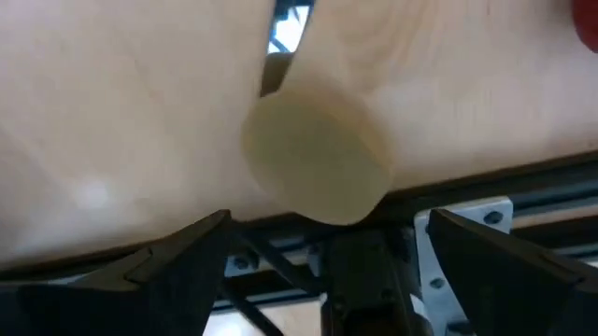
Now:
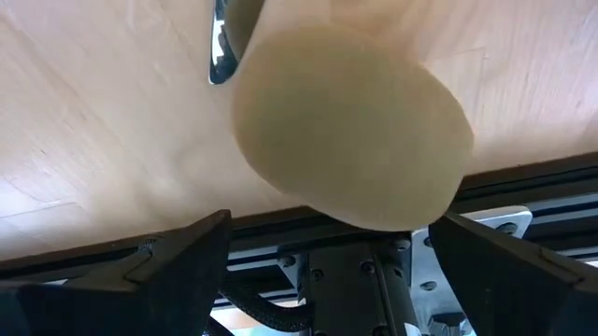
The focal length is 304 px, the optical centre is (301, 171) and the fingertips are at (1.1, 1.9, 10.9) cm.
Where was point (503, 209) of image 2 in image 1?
[487, 199]
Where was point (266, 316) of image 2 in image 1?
[295, 278]
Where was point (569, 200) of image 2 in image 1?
[549, 191]
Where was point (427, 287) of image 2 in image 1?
[436, 285]
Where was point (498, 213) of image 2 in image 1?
[483, 202]
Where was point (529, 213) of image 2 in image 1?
[510, 201]
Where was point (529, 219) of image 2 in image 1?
[512, 208]
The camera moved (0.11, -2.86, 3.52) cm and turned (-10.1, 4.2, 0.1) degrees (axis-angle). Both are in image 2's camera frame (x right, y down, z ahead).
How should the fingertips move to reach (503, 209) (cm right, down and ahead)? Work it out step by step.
Match in image 1: (487, 199)
Lens distortion: small
Corrected for the turn = (487, 199) rotated by (10.1, -4.2, -0.1) degrees = (458, 145)
Shift in y = 145 - 209 = -64 px
Pixels from centre = 145 - 171 = -26 px
Depth = (focal length · move down - pixels from centre · move ahead) / shift = (304 · (-2.86) - (-26) · 3.52) / (-64) = (-869.44 - (-91.52)) / (-64) = -777.92 / (-64) = 12.2 cm
Right of the camera = (x - centre x) · depth / focal length = (503 - 301) · 12.2 / 304 = 8.1 cm
Down from the camera = (y - centre y) · depth / focal length = (209 - 171) · 12.2 / 304 = 1.5 cm
Offset = (right, down, depth) - fingertips = (8.1, 1.5, 12.2) - (1.1, 1.9, 10.9) = (7.0, -0.4, 1.3) cm
Would the fingertips close on that exact spot? no
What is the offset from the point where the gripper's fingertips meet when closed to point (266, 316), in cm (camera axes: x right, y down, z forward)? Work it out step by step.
Match in image 1: (295, 278)
Lens distortion: small
Corrected for the turn = (295, 278) rotated by (10.1, -4.2, -0.1) degrees = (273, 221)
Shift in y = 221 - 316 = -95 px
Pixels from centre = 221 - 171 = 50 px
Depth = (focal length · move down - pixels from centre · move ahead) / shift = (304 · (-2.86) - 50 · 3.52) / (-95) = (-869.44 - 176) / (-95) = -1045.44 / (-95) = 11.0 cm
Right of the camera = (x - centre x) · depth / focal length = (266 - 301) · 11.0 / 304 = -1.3 cm
Down from the camera = (y - centre y) · depth / focal length = (316 - 171) · 11.0 / 304 = 5.2 cm
Offset = (right, down, depth) - fingertips = (-1.3, 5.2, 11.0) - (1.1, 1.9, 10.9) = (-2.4, 3.3, 0.1) cm
Would the fingertips close on that exact spot? no
